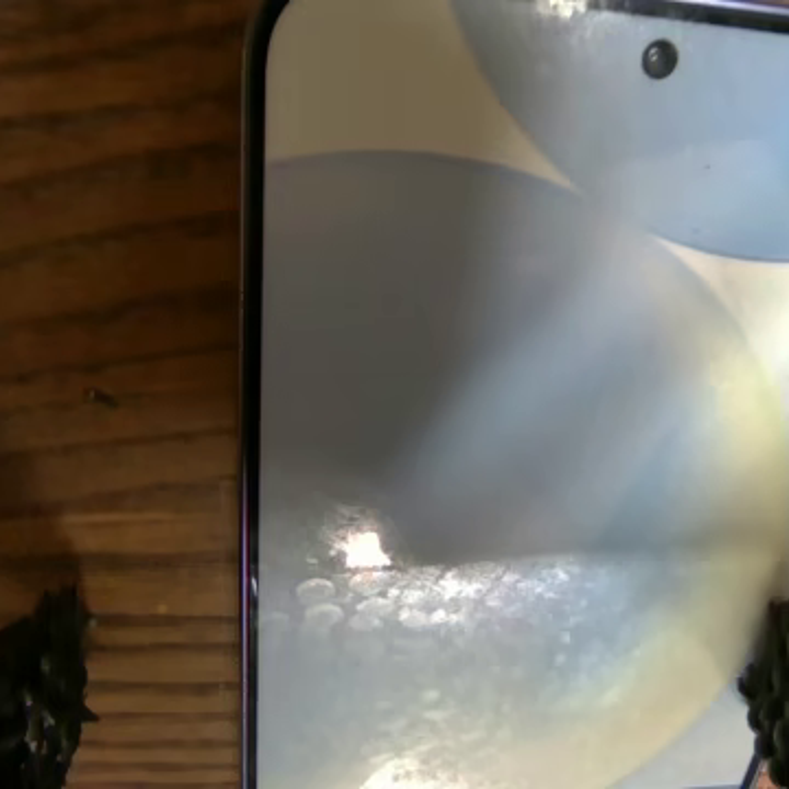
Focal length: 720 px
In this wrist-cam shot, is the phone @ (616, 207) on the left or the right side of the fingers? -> right
